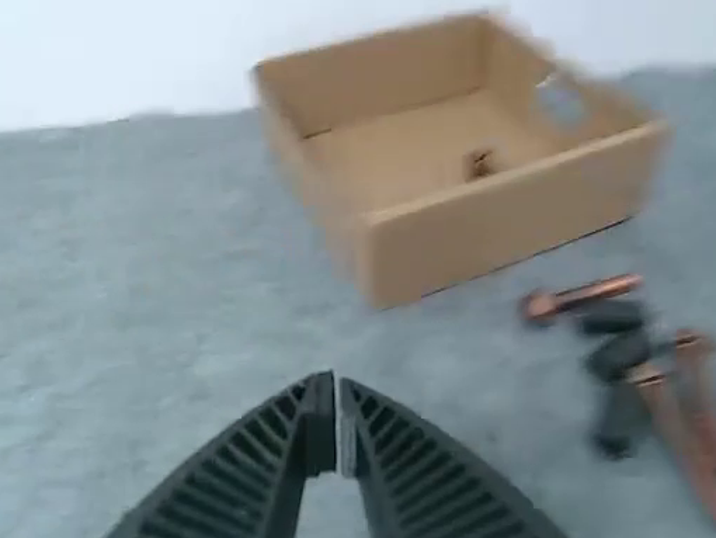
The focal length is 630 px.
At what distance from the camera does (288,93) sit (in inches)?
17.57

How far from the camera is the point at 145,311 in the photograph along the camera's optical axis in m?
0.356

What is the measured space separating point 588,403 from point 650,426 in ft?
0.093

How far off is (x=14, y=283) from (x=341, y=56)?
25.5 cm

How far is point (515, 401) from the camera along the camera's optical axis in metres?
0.303

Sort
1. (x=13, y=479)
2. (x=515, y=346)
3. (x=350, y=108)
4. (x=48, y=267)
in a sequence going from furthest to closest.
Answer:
(x=350, y=108), (x=48, y=267), (x=515, y=346), (x=13, y=479)

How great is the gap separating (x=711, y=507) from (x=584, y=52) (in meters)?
0.395

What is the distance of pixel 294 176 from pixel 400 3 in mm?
174

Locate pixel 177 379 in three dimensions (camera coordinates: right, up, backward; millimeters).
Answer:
(-91, -56, -321)

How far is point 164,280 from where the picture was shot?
0.373 meters

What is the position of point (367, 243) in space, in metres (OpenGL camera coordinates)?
(0.005, 0.013, -0.317)

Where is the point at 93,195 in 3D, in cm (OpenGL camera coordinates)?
(-17.7, 4.9, -43.3)

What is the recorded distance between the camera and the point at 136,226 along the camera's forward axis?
40.8 centimetres

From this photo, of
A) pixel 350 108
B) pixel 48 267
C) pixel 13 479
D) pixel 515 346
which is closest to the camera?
pixel 13 479

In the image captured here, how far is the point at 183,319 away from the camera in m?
0.350

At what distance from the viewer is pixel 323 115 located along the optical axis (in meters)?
0.469

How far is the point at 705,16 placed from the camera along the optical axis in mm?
524

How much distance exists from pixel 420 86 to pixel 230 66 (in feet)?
0.480

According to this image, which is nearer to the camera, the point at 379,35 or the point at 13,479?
the point at 13,479

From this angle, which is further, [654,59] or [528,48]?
[654,59]

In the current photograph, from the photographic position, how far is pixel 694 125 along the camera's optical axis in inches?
18.72

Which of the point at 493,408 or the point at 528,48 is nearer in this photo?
the point at 493,408

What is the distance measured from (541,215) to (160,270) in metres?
0.223
